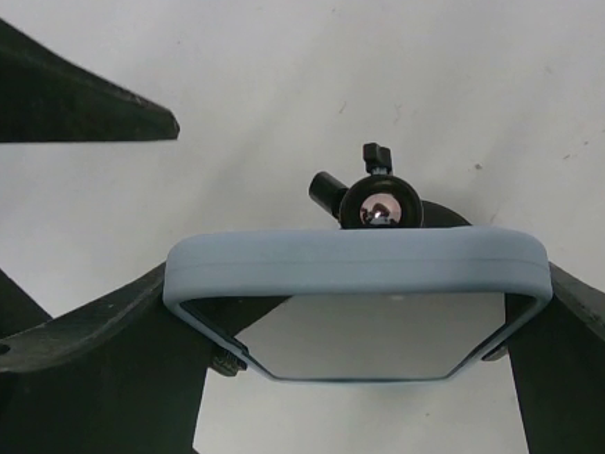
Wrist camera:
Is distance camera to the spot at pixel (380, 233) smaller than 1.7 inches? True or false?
False
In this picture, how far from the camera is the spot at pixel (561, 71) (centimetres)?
Approx. 34.7 centimetres
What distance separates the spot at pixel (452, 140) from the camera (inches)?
Approx. 14.0 inches
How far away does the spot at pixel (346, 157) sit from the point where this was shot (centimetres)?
Approx. 37.3 centimetres
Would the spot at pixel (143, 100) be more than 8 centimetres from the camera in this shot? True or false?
True
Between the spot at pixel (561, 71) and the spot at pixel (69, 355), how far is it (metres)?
Approx. 0.361 metres
